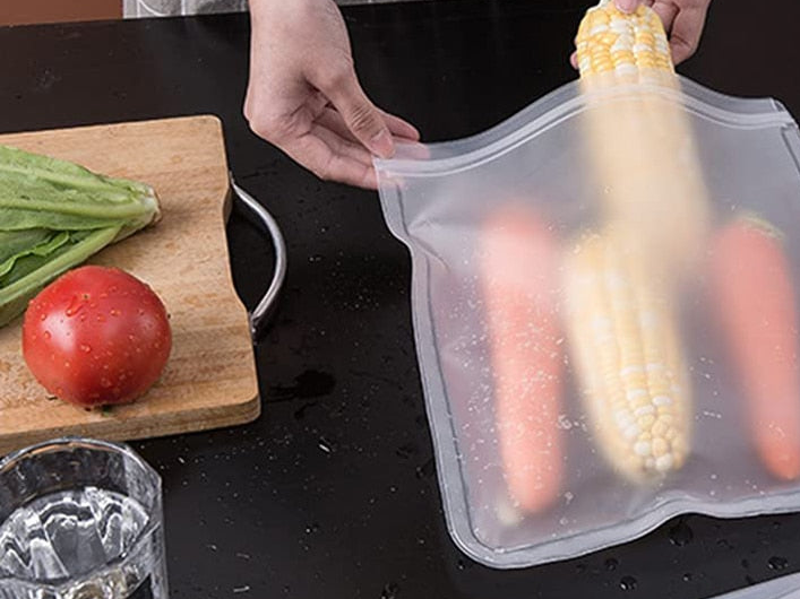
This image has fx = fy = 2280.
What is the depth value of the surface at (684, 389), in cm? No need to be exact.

114 centimeters

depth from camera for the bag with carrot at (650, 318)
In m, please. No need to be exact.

1.16 meters

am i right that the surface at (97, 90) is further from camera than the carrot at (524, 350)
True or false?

true

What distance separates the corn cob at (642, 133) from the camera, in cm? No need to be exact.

123 centimeters

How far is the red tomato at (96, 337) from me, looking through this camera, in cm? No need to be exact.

112 centimeters

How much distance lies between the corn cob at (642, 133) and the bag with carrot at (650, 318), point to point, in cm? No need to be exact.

12 centimeters

